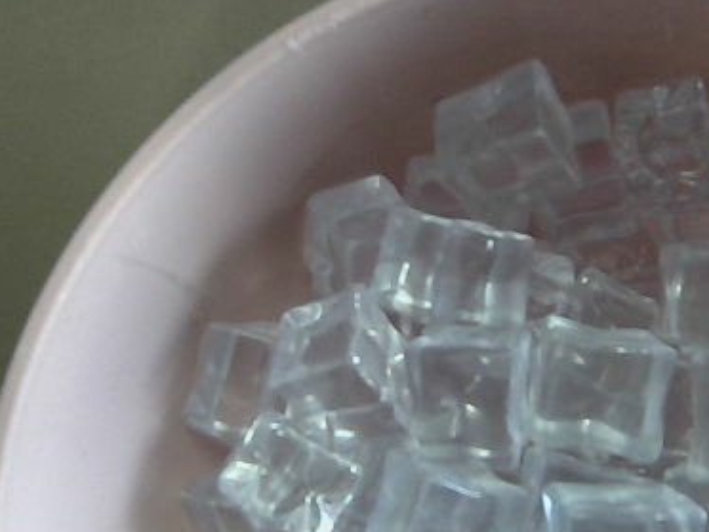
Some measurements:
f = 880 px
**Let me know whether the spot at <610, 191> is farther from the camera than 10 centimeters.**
yes

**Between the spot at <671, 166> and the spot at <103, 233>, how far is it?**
about 11.1 centimeters

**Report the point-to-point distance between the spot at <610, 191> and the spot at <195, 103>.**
about 8.9 centimeters

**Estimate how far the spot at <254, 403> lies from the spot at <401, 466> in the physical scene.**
about 3.3 centimeters

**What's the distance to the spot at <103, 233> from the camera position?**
about 13.7 centimeters

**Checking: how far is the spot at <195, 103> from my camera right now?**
about 13.4 centimeters

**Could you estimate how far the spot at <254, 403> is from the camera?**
about 18.3 centimeters

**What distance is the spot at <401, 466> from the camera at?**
about 17.2 centimeters

